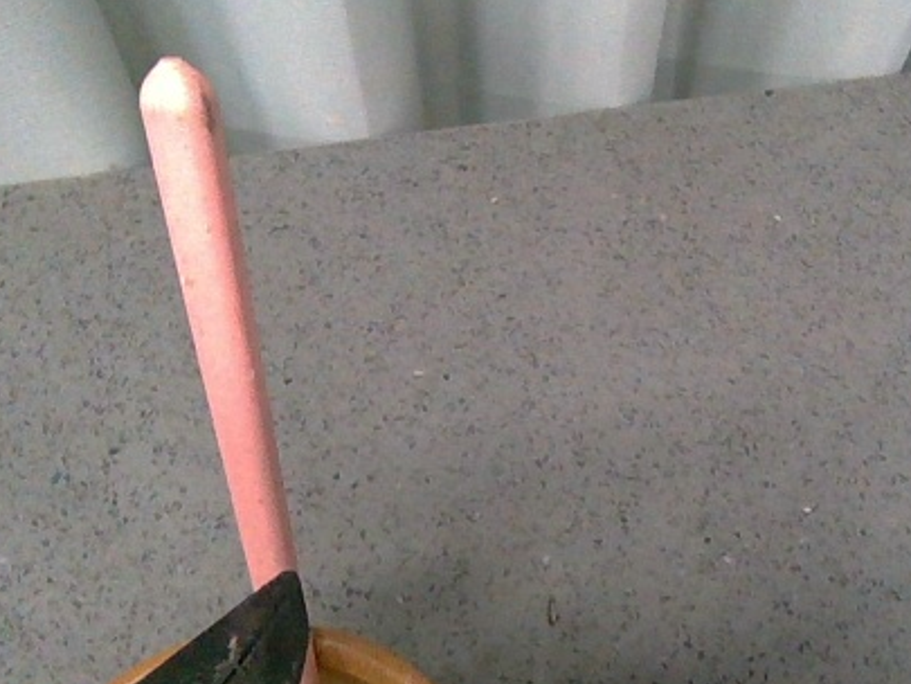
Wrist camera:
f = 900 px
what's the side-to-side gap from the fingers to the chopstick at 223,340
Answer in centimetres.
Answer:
left: 5.3 centimetres
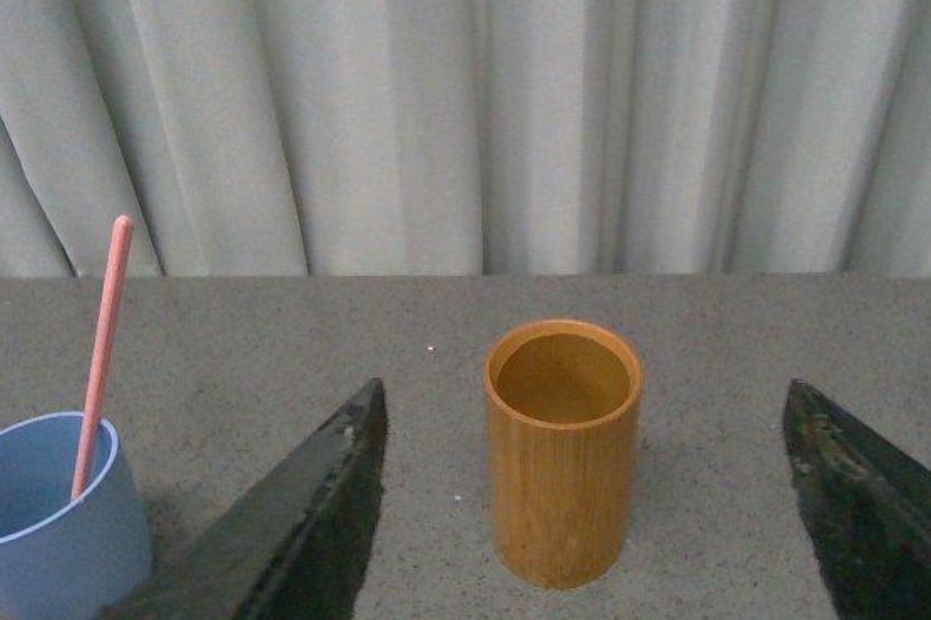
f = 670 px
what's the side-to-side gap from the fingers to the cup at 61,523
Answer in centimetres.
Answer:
left: 21.1 centimetres
